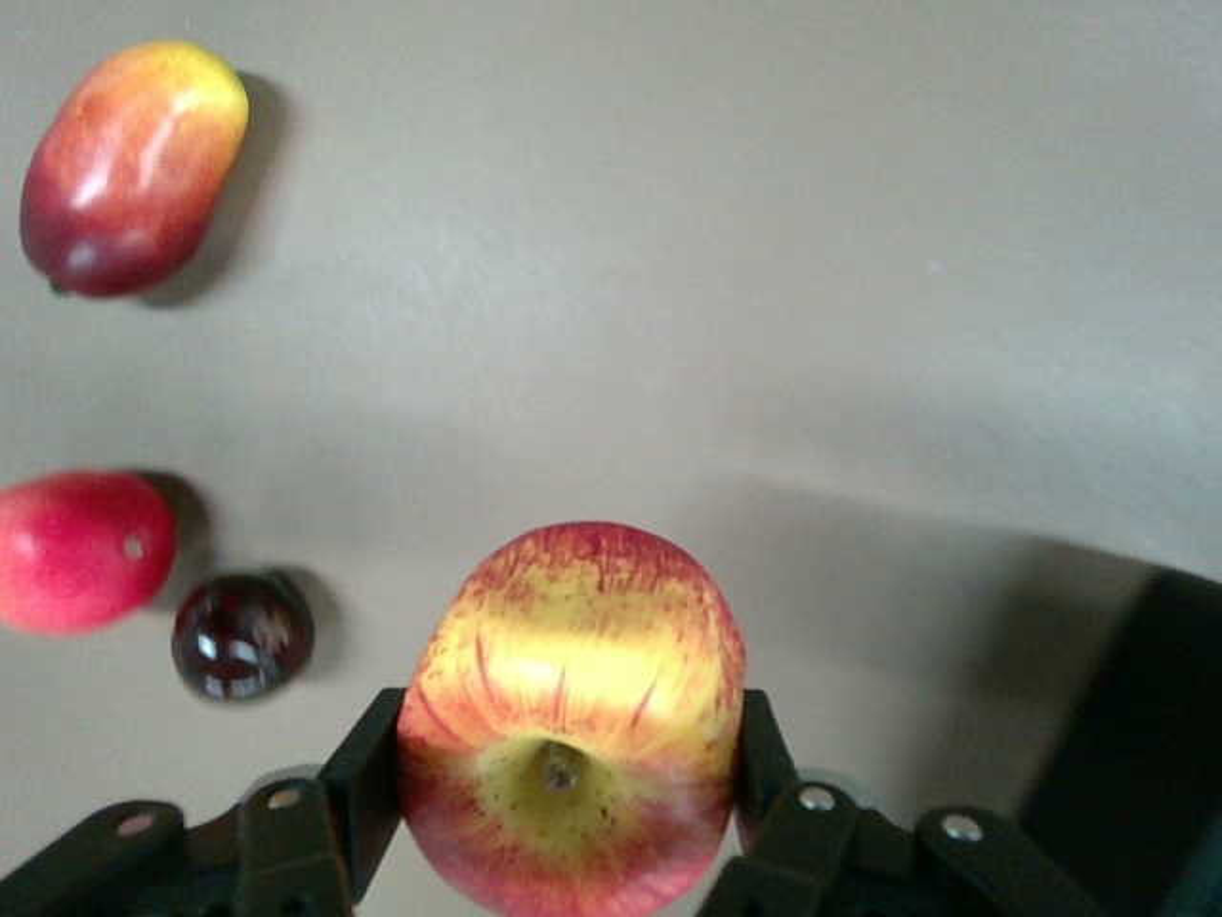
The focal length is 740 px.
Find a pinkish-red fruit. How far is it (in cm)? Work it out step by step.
Pixel: (77, 551)
Edges: (88, 472), (88, 631)
Span in the image = 631 - 472 = 159 px
True span ≈ 7.1 cm
Depth = focal length * true span / span in the image = 740 * 7.1 / 159 = 33.0 cm
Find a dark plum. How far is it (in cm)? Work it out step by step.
Pixel: (241, 637)
Edges: (243, 575), (243, 702)
Span in the image = 702 - 575 = 127 px
True span ≈ 5.6 cm
Depth = focal length * true span / span in the image = 740 * 5.6 / 127 = 32.6 cm
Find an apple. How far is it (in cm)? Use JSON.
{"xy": [575, 652], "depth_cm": 12.1}
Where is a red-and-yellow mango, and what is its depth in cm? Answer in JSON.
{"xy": [132, 170], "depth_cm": 29.7}
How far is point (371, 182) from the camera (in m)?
0.335
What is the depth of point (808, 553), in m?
0.338
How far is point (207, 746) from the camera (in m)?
0.388
